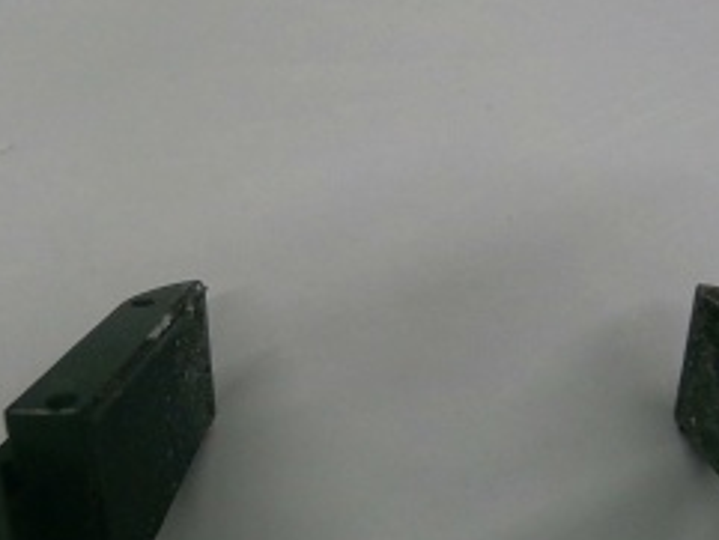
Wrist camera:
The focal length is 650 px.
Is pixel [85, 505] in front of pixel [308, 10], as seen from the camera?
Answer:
Yes
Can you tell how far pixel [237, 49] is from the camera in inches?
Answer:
About 5.9in
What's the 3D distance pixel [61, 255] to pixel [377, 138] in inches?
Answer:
About 2.6in
